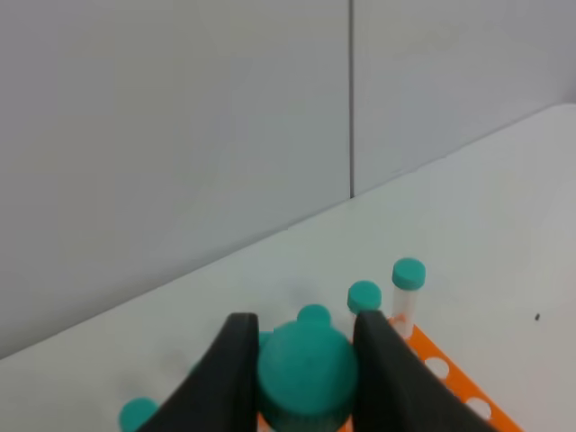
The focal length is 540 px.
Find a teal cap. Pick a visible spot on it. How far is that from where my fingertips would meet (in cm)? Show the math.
Where the fingertips would meet: at (307, 352), depth ≈ 12.4 cm
Teal cap: at (307, 360), depth ≈ 10.9 cm
Ahead = object depth - fingertip depth = 10.9 - 12.4 = -1.5 cm
Right of the fingertips ≈ -0.1 cm
Down from the fingertips ≈ -0.2 cm
Distance = √(ahead² + right² + down²) = √((-1.5)² + (-0.1)² + (-0.2)²) = 1.5 cm
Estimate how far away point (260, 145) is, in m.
0.511
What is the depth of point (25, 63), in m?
0.360
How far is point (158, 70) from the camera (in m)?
0.418
